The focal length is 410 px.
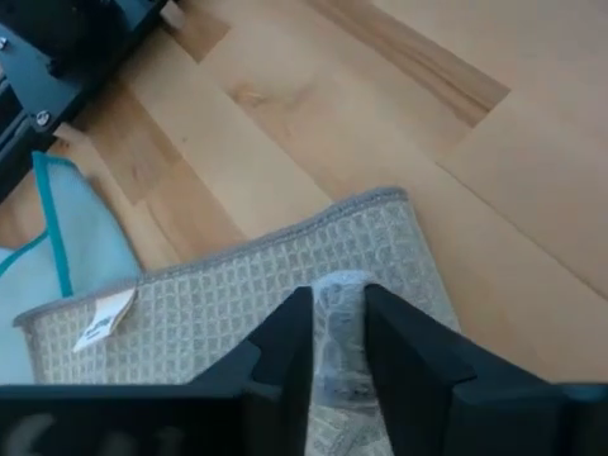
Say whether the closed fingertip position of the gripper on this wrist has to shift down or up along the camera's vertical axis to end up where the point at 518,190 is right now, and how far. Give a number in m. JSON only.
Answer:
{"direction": "up", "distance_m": 0.035}

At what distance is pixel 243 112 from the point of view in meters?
0.230

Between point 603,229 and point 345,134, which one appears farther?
point 345,134

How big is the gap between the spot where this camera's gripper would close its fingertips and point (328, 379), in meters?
0.021

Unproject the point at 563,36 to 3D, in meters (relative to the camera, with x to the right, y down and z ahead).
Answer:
(0.109, -0.081, 0.173)

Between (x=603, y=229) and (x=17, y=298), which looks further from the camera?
(x=17, y=298)

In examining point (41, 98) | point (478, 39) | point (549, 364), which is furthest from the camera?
point (41, 98)

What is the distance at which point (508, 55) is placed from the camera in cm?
18.0

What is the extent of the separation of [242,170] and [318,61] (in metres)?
0.071

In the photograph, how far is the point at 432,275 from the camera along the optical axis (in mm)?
164

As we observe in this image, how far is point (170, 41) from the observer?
27.2cm

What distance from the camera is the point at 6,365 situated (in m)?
0.242

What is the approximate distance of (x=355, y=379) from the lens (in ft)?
0.360

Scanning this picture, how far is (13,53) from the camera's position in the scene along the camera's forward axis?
30.0 cm

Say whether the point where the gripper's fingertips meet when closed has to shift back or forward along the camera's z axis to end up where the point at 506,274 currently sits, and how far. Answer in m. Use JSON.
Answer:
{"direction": "forward", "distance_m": 0.048}

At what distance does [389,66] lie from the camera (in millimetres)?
202

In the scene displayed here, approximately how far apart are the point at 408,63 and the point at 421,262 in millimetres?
98

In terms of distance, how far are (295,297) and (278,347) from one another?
0.094ft

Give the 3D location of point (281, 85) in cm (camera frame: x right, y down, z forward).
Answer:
(-1.2, -7.8, 22.4)

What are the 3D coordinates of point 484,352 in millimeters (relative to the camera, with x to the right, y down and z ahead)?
(30, 21, 68)

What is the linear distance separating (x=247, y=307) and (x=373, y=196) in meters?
0.076

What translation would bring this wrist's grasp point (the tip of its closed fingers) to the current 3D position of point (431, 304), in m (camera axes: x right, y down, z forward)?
(0.041, 0.010, 0.050)

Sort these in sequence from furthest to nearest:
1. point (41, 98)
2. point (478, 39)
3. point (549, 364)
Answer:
1. point (41, 98)
2. point (478, 39)
3. point (549, 364)

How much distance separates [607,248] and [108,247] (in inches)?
9.49

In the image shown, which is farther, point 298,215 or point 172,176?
point 172,176

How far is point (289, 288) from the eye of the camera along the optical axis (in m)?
0.185

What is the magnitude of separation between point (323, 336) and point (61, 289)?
0.189 metres
